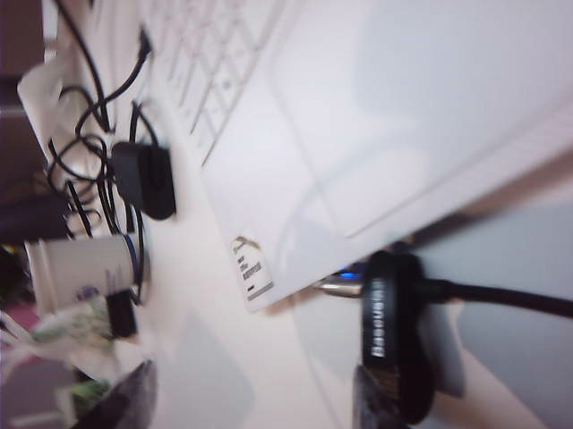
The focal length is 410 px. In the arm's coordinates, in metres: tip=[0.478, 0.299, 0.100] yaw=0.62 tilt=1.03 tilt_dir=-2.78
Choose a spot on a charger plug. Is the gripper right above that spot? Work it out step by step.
Charger plug: pixel (394, 340)
Where the gripper would land: (379, 323)
Error right in the picture ≈ 0.006 m
Error up in the picture ≈ -0.002 m
Picture right, in the arm's axes = (cos(yaw), sin(yaw)) = (cos(0.62), sin(0.62)) = (0.814, 0.581)
Picture up, in the arm's axes = (-sin(yaw), cos(yaw)) = (-0.581, 0.814)
Move = error right · picture right + error up · picture up = 0.006 · (0.814, 0.581) + (-0.002) · (-0.581, 0.814) = (0.006, 0.002) m
New position = tip + move = (0.478, 0.299) + (0.006, 0.002) = (0.484, 0.301) m
Distance to move = √(0.006² + 0.002²) = 0.006 m
Lined up (within 0.02 m)? 0.006 < 0.02, so yes
